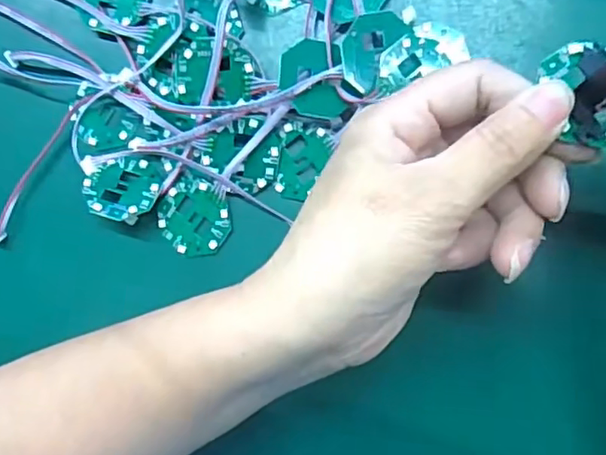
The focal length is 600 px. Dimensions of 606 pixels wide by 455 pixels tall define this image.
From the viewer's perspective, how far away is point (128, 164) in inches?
11.11

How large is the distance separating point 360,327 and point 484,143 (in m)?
0.07

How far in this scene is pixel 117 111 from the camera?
28.8 cm

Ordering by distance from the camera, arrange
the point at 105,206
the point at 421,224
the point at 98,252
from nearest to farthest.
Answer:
the point at 421,224, the point at 105,206, the point at 98,252

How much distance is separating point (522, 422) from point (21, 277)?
0.53 meters

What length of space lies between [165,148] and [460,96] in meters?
0.14

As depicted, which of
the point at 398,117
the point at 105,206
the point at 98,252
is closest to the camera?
the point at 398,117

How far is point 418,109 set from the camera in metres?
0.20

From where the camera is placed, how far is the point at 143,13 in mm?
281

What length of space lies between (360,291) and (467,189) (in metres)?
0.04

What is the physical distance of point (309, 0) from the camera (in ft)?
0.90

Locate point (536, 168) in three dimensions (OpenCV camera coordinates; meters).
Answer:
(0.077, -0.019, 0.205)

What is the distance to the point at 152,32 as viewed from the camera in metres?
0.28

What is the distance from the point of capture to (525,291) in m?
0.27

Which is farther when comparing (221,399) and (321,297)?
(221,399)

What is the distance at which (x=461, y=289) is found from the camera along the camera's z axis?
27.3cm

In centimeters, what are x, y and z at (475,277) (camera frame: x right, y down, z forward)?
(7.7, 2.3, 27.3)

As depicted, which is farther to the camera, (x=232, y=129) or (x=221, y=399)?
(x=232, y=129)

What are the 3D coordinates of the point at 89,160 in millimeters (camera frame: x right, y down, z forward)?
(-92, -29, 256)

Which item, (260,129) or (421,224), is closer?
(421,224)

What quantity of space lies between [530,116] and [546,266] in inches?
4.06

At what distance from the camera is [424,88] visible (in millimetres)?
202

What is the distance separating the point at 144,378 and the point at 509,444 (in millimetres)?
165
